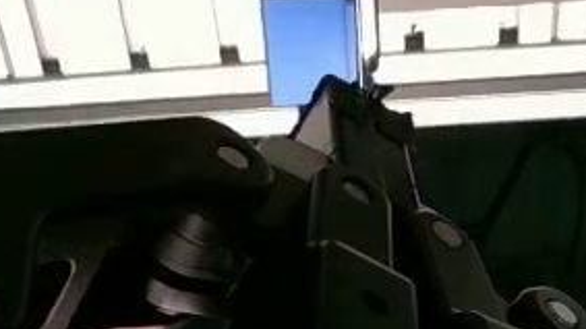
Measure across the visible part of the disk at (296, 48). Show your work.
Actual size ≈ 2.0 cm
Edge pixels: (265, 50), (354, 46)
Apparent size = √((354 − 265)² + (50 − 46)²) = 89 px
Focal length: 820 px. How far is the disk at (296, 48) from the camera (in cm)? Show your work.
Depth = focal length × actual size / apparent size = 820 × 2.0 / 89 = 18.4 cm
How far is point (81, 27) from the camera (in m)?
0.348
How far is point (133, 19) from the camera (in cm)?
34.7
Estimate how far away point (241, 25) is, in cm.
34.6
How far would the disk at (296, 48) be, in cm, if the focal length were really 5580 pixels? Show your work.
Depth = focal length × actual size / apparent size = 5580 × 2.0 / 89 = 125.4 cm
